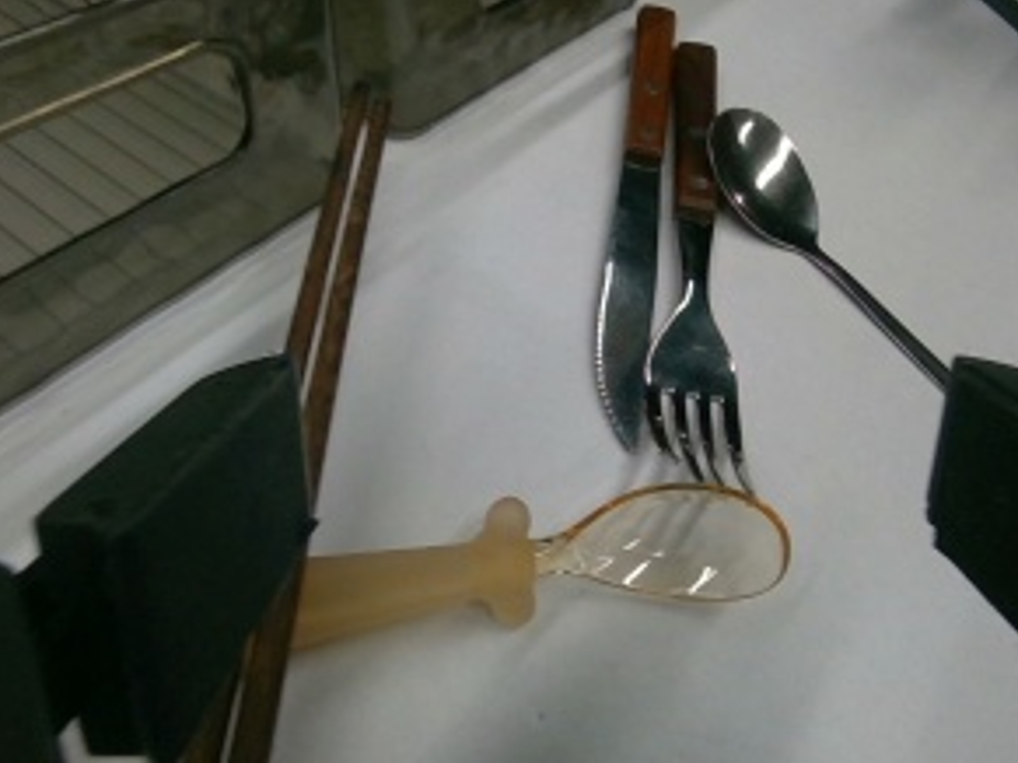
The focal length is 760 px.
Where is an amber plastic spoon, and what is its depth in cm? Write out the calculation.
Pixel: (582, 554)
Edges: (306, 584), (785, 531)
Size in pixels = √((785 − 306)² + (584 − 531)²) = 482 px
True size ≈ 10.4 cm
Distance from the camera = focal length × true size ÷ size in pixels = 760 × 10.4 ÷ 482 = 16.4 cm
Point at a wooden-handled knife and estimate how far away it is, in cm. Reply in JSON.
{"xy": [634, 274], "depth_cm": 21.7}
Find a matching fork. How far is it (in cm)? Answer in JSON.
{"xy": [687, 313], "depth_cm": 21.1}
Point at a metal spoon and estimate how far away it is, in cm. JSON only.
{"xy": [764, 187], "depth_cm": 23.7}
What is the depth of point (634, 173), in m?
0.242
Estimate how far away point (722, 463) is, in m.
0.184
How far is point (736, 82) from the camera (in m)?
0.298
